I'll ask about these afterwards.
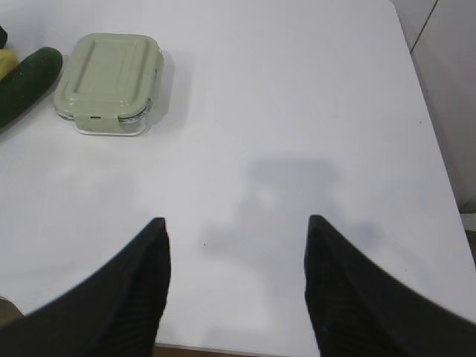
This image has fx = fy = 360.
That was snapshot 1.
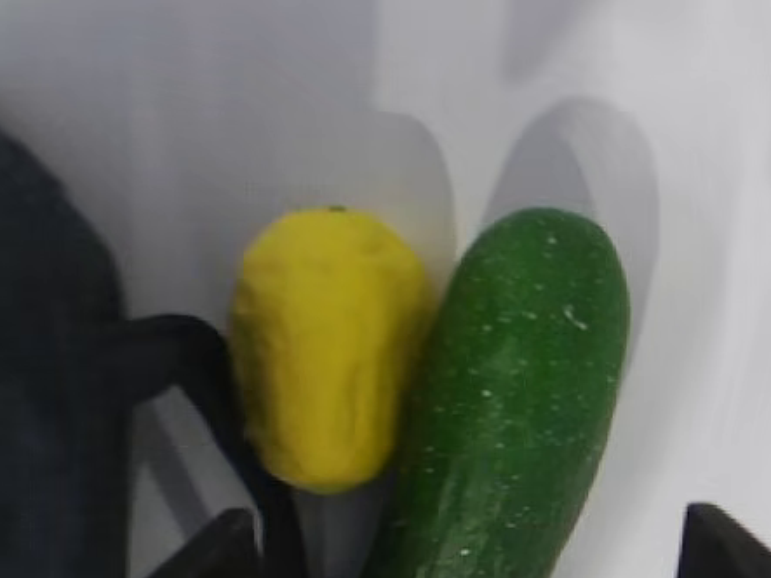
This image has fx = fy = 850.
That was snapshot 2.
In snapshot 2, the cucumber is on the right.
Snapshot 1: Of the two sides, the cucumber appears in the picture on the left.
